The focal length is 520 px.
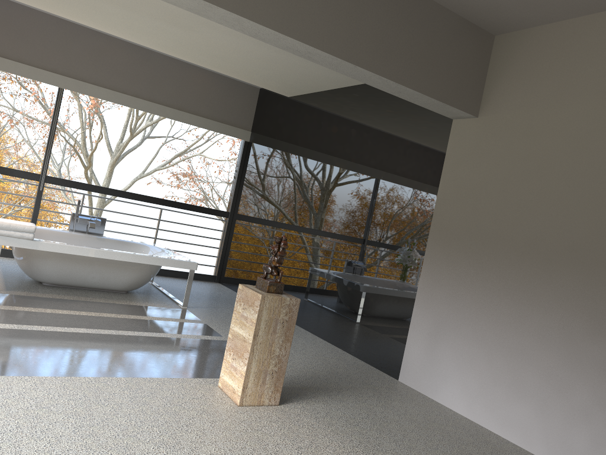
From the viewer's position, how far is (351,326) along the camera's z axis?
5206mm

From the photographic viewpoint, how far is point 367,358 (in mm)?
4930

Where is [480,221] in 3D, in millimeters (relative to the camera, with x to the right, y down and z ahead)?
(1395, -3, 4118)

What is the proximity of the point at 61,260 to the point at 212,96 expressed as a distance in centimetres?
338

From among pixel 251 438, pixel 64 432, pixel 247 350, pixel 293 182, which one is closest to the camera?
pixel 64 432

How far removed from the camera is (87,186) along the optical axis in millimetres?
6819

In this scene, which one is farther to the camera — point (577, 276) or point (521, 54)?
point (521, 54)

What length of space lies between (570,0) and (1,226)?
487 cm

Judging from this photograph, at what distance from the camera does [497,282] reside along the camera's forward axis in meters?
3.90

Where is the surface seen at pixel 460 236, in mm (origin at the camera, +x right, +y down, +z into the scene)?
(1277, 117, 4264)

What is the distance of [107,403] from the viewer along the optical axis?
2865 millimetres

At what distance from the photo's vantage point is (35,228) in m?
4.81

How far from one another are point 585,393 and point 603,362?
0.23 m

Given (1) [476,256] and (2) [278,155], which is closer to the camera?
(1) [476,256]

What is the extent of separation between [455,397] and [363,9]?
2939mm

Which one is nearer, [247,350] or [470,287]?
[247,350]

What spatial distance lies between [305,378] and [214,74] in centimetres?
496

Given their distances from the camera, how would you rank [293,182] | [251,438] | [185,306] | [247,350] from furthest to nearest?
[293,182], [185,306], [247,350], [251,438]

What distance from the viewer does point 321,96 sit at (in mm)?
6406

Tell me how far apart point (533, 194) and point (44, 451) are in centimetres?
337

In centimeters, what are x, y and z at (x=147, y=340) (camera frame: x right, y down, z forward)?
(-125, 94, 420)

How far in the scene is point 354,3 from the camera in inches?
140

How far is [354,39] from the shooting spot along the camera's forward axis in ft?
11.8
